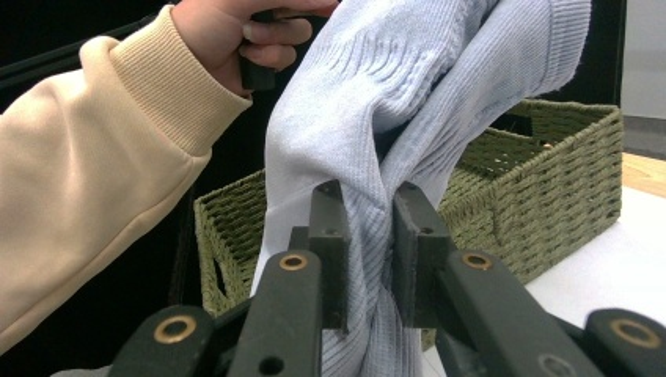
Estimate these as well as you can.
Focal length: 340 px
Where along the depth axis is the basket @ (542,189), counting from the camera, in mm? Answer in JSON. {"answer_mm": 281}
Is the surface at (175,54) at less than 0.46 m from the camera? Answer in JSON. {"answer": true}
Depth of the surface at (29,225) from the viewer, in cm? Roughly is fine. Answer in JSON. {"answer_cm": 22}
